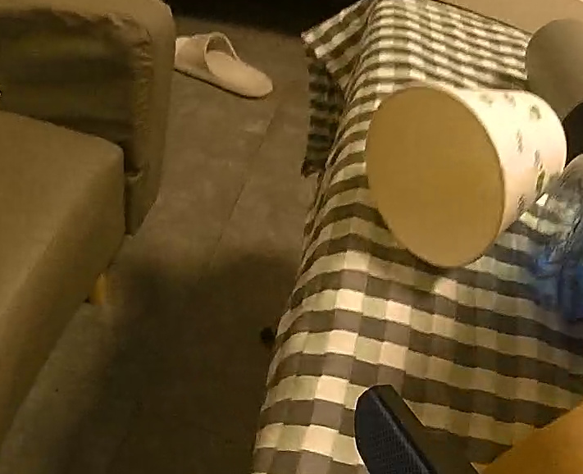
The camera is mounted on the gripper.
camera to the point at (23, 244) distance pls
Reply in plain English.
0.426 meters.
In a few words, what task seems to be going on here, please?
Possibly handling a paper cup
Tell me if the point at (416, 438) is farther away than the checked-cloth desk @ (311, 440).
No
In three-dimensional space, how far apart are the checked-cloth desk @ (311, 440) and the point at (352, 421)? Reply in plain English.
Around 0.016 meters.
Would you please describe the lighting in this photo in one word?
Dim
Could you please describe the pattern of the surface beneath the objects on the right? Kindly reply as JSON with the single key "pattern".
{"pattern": "checked"}
